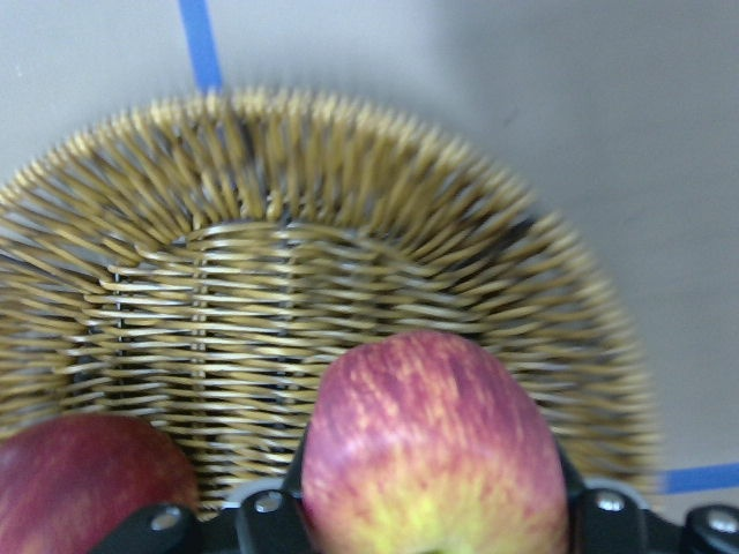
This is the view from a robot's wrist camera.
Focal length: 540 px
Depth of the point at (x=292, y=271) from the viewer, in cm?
20.0
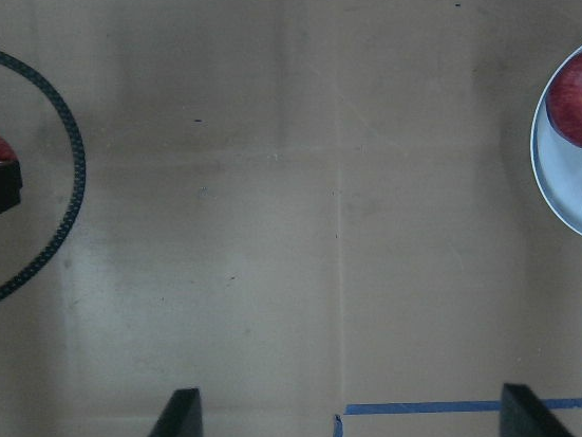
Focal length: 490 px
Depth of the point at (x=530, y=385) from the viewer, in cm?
44.1
